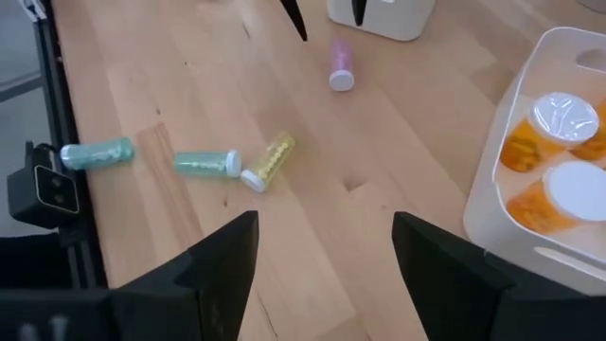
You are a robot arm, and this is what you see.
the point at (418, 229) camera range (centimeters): 9
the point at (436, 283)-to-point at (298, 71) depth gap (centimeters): 29
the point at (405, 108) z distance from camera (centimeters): 34
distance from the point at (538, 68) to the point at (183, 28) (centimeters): 42
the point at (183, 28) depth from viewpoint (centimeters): 41
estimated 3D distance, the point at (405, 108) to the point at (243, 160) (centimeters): 18
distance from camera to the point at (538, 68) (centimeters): 30
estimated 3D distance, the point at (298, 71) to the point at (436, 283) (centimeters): 33
